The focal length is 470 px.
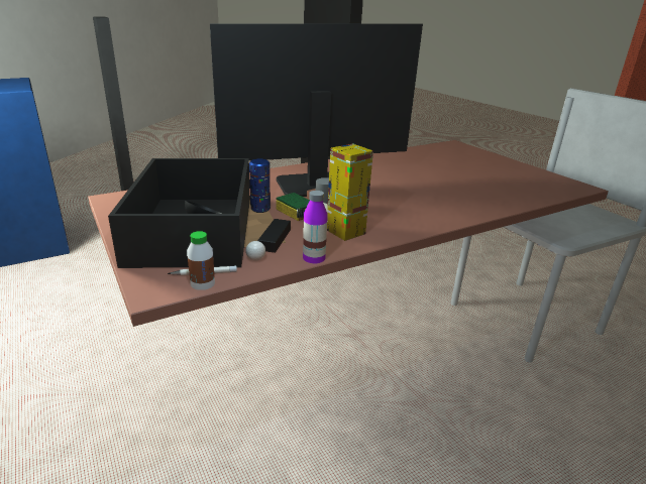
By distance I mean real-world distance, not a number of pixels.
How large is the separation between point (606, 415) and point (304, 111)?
1309mm

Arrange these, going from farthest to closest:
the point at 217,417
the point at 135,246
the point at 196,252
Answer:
1. the point at 217,417
2. the point at 135,246
3. the point at 196,252

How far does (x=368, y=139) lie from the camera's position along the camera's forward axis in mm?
1424

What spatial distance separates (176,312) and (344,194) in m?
0.452

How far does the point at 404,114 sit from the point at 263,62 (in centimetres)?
44.8

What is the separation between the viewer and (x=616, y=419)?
1.510 metres

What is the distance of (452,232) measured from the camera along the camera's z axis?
47.01 inches

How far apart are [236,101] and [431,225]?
61.0 cm

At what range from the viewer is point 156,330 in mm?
1768

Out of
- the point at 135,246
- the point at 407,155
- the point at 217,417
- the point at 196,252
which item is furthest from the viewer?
the point at 407,155

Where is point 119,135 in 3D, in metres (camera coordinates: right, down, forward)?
(-1.178, -0.618, 2.657)

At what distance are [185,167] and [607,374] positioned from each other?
1.559 meters

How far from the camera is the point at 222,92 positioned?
1237 millimetres

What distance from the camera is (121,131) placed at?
2.654 meters

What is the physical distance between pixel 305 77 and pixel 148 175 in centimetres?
49.7

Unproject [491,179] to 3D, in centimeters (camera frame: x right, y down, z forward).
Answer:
(53.3, -19.8, 154.2)

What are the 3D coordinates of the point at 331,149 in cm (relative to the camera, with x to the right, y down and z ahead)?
(1.9, -20.9, 106.9)

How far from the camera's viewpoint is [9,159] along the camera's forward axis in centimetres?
195.3

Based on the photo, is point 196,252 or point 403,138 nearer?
point 196,252

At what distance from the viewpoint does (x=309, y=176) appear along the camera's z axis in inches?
54.93

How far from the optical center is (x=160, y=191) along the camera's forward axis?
127.7 centimetres

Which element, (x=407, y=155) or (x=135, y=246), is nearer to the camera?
(x=135, y=246)
